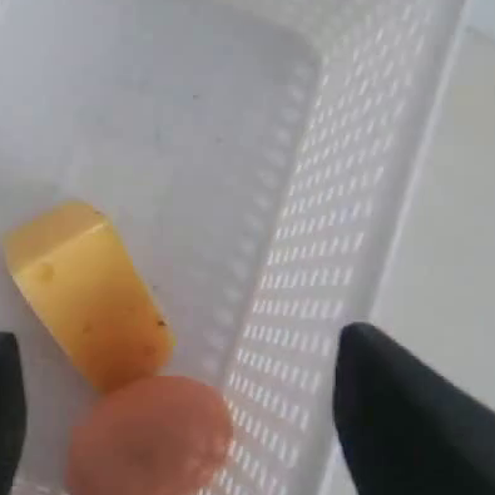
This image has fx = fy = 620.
lateral correction for the cheese wedge = left
jaw alignment to the brown egg (cm) = 0.8 left, 6.2 down
the cheese wedge range from camera (cm) = 19.4
